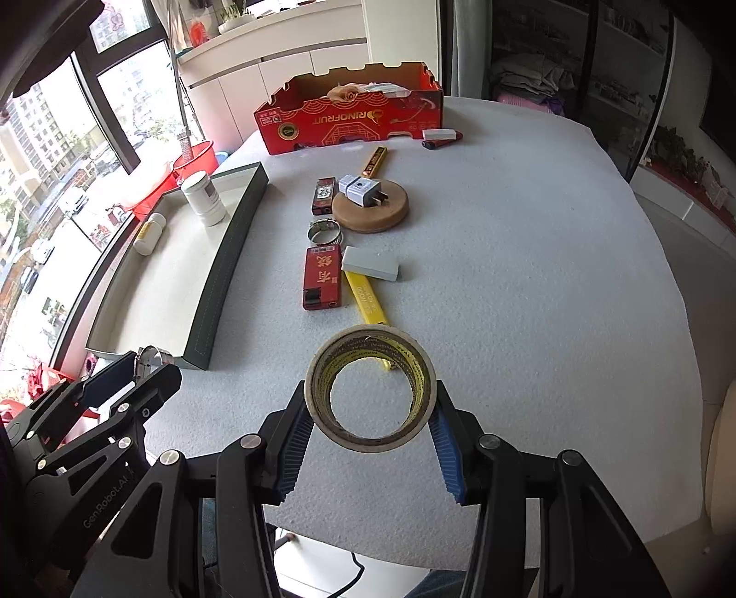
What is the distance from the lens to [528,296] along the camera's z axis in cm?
23.2

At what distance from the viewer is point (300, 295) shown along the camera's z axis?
0.847 ft

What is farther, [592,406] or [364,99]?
[364,99]

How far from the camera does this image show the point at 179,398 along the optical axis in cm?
21.8

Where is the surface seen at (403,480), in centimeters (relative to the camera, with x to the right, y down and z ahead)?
(2.2, 11.6, 17.3)

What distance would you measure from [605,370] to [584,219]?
202 mm

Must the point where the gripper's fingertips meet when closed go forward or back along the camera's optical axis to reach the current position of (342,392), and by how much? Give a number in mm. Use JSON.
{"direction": "forward", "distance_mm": 81}

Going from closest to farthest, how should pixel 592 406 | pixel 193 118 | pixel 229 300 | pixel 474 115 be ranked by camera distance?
1. pixel 592 406
2. pixel 229 300
3. pixel 474 115
4. pixel 193 118

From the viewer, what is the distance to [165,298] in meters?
0.275

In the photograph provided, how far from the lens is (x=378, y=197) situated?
0.287 metres

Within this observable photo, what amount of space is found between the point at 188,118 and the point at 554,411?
82.21 inches

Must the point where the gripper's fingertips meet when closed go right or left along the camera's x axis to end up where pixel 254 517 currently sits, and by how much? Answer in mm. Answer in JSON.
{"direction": "left", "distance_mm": 27}

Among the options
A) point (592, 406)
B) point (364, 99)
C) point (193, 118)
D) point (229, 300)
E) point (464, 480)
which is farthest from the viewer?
point (193, 118)

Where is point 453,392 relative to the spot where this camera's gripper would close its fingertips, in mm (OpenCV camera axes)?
(60, 22, 72)

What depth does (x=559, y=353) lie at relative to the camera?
0.203 meters

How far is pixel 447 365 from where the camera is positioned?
0.212 meters

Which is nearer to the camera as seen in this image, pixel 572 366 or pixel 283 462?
pixel 283 462

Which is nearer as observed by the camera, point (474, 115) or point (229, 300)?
point (229, 300)

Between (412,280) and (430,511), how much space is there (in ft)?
0.627

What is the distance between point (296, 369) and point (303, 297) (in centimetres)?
6.3

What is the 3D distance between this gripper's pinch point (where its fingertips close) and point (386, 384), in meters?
0.083

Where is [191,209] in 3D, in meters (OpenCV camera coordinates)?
(-0.284, -0.165, 0.359)

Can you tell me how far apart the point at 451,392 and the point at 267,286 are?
0.196 meters

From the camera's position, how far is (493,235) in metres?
0.269

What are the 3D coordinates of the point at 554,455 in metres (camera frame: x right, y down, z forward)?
(0.140, 0.108, 0.165)

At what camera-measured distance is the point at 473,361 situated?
0.691 ft

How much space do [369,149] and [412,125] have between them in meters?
0.078
